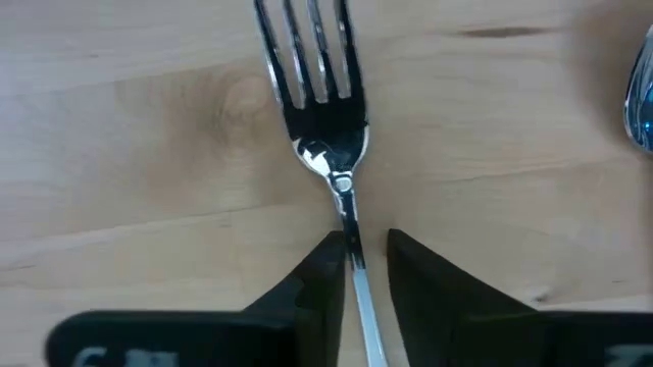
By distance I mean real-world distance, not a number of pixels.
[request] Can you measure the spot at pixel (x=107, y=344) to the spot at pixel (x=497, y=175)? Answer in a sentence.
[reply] The straight-line distance between the spot at pixel (x=107, y=344) and the spot at pixel (x=497, y=175) is 10.7 centimetres.
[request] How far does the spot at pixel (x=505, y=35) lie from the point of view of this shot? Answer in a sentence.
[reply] From the look of it, the spot at pixel (x=505, y=35) is 9.9 centimetres from the camera.
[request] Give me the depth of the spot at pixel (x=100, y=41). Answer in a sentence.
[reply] The spot at pixel (x=100, y=41) sits 10.4 centimetres from the camera.
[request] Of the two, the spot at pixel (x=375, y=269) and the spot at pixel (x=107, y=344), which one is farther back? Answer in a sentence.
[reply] Comparing the spot at pixel (x=107, y=344) and the spot at pixel (x=375, y=269), the more distant object is the spot at pixel (x=375, y=269).
